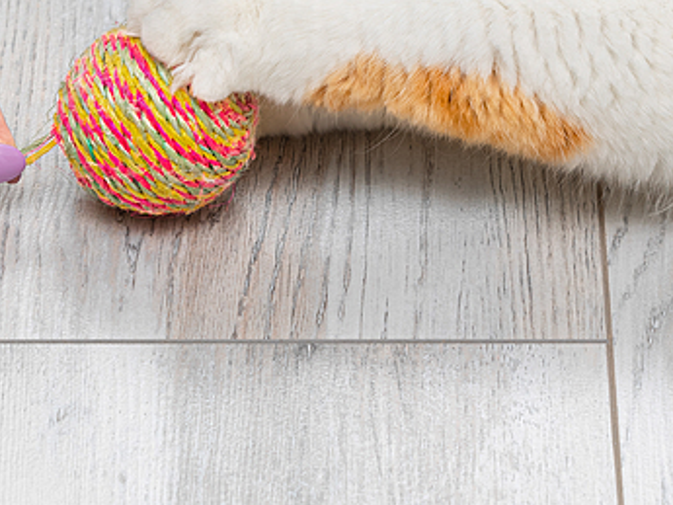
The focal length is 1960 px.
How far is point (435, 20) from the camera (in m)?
0.619
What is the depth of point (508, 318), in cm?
65.5
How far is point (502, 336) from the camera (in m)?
0.652
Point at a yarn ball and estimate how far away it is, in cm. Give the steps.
Pixel: (149, 131)
Edge pixels: (61, 86), (235, 178)
Size in the image = √((235 − 61)² + (178 − 86)²) = 197 px
True size ≈ 6.2 cm
Distance from the camera = focal length × true size ÷ size in the image = 1960 × 6.2 ÷ 197 = 61.7 cm
